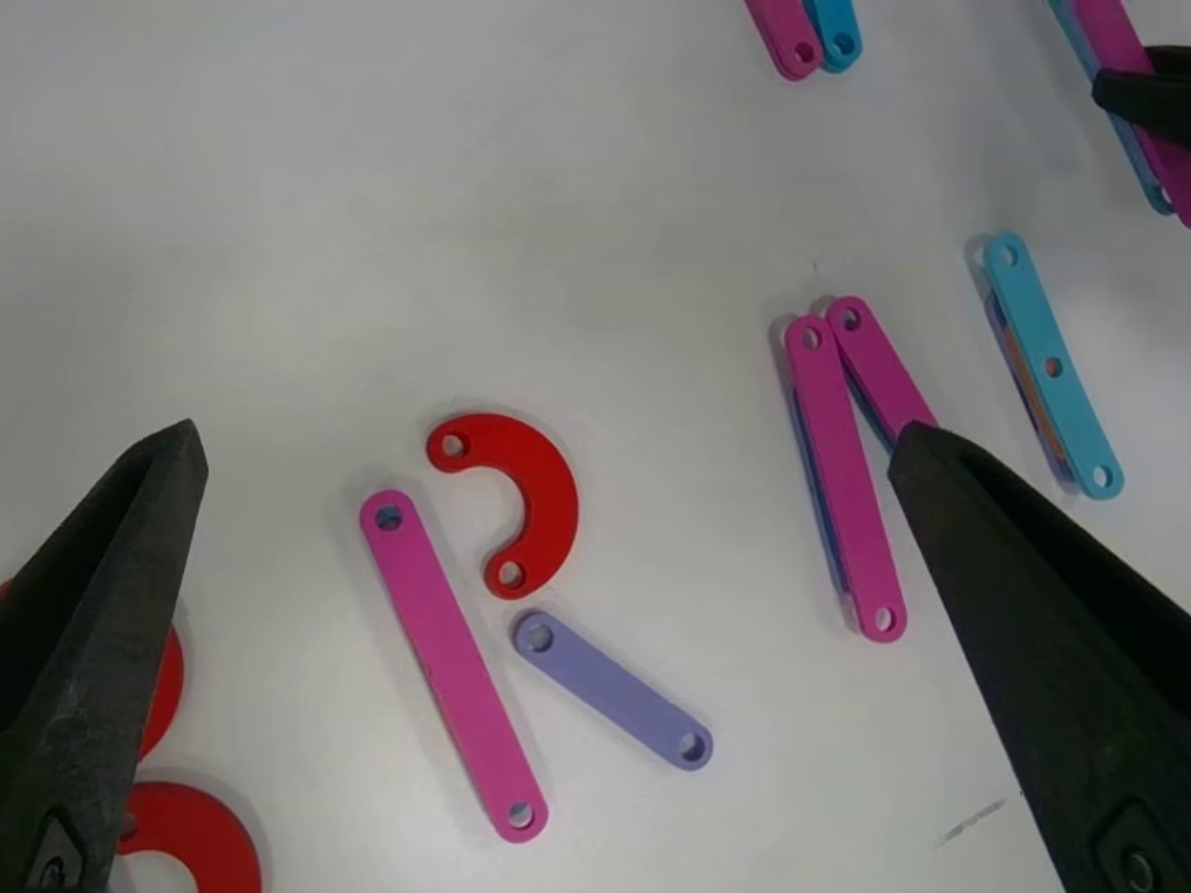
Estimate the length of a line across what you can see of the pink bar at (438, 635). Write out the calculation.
Real size ≈ 13.0 cm
Edges: (376, 495), (530, 839)
Size in the image = √((530 − 376)² + (839 − 495)²) = 377 px
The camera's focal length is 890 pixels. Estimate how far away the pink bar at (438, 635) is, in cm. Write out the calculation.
Distance = focal length × real size ÷ size in the image = 890 × 13.0 ÷ 377 = 30.7 cm
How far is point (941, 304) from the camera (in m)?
0.371
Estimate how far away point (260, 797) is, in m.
0.298
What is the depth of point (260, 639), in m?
0.303
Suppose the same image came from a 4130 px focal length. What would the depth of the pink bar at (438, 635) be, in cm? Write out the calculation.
Distance = focal length × real size ÷ size in the image = 4130 × 13.0 ÷ 377 = 142.4 cm
